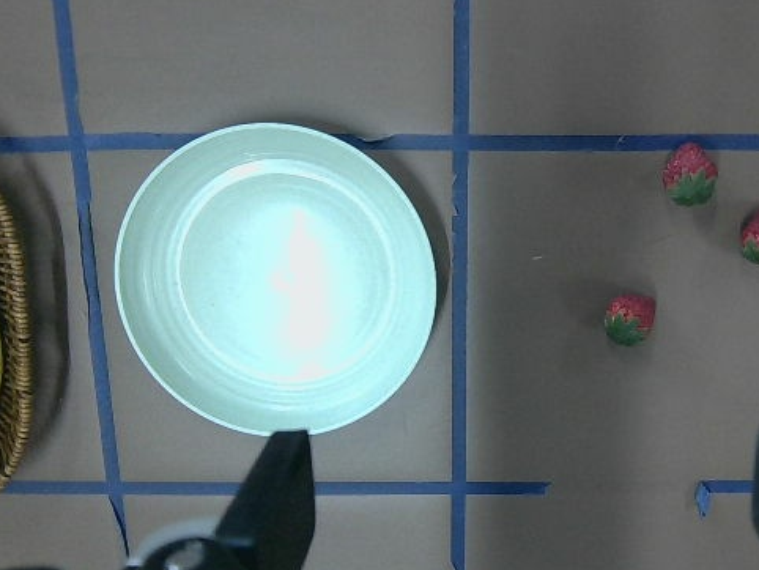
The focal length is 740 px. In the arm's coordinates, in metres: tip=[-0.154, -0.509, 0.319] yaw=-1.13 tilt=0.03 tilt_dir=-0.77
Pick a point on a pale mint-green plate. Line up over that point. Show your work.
Pale mint-green plate: pixel (274, 263)
Going straight down, the gripper lands at: (493, 234)
Gap right in the picture: about -0.137 m
Gap up in the picture: about -0.015 m
Picture right, in the arm's axes = (cos(yaw), sin(yaw)) = (cos(-1.13), sin(-1.13)) = (0.427, -0.904)
Picture up, in the arm's axes = (-sin(yaw), cos(yaw)) = (0.904, 0.427)
Move = gap right * picture right + gap up * picture up = -0.137 * (0.427, -0.904) + (-0.015) * (0.904, 0.427) = (-0.072, 0.117) m
Goal = tip + move = (-0.154, -0.509) + (-0.072, 0.117) = (-0.226, -0.392) m
Length of the move = sqrt((-0.072)^2 + 0.117^2) = 0.137 m
Lined up before the move (within 0.02 m)? 0.137 >= 0.02, so no
